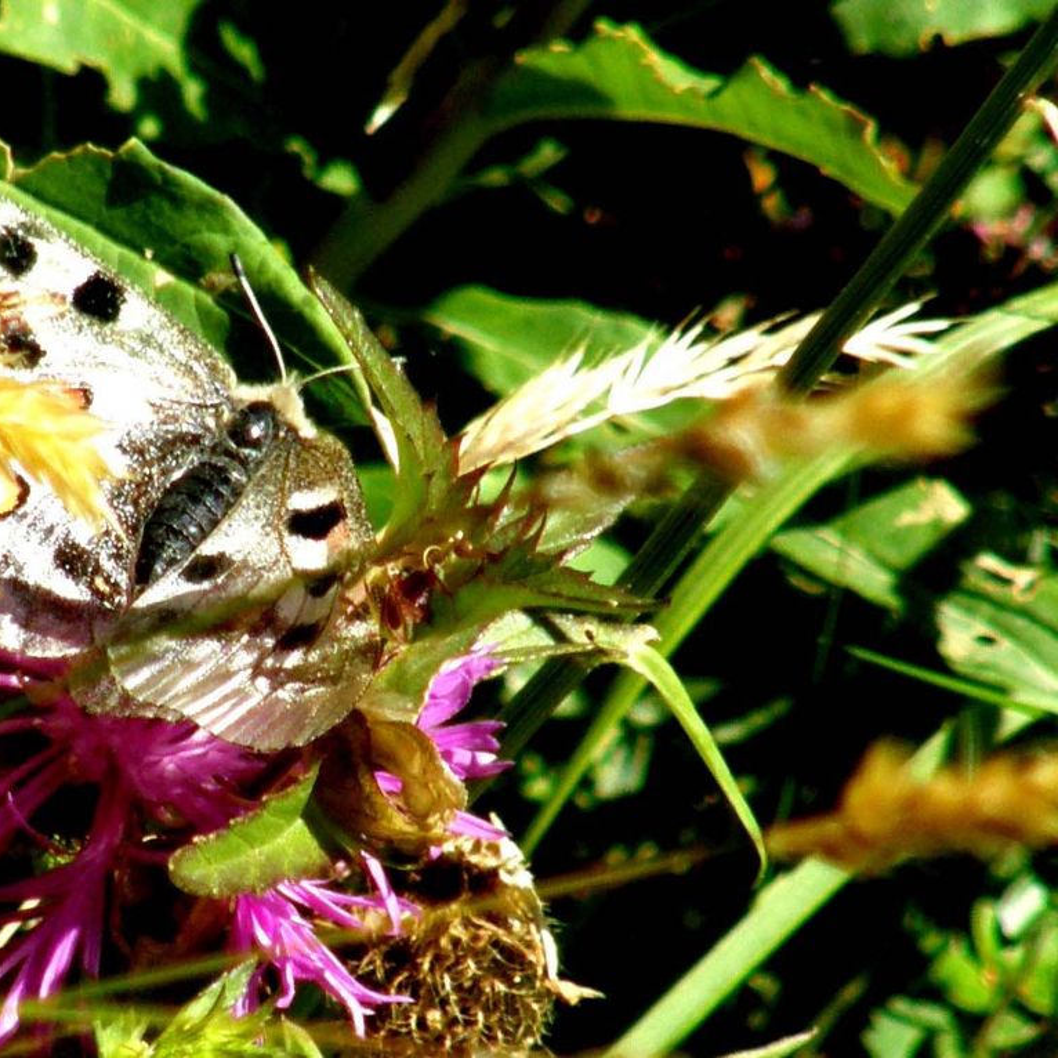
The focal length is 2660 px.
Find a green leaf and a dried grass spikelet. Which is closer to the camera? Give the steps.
Green leaf: at (698, 105), depth ≈ 31.2 cm
Dried grass spikelet: at (666, 379), depth ≈ 23.8 cm
Comparison: 23.8 < 31.2
Answer: dried grass spikelet
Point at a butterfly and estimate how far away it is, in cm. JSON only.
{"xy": [174, 434], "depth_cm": 26.0}
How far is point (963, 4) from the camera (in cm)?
33.3
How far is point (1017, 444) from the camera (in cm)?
34.9
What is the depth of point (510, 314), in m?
0.343
